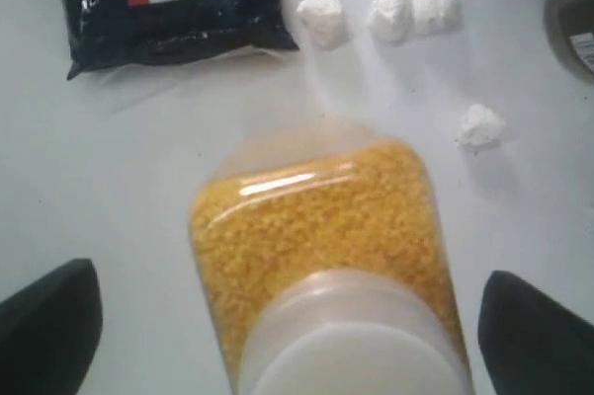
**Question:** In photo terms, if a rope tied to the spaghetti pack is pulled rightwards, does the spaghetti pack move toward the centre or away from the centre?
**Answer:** toward the centre

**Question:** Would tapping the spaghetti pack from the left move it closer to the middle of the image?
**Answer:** yes

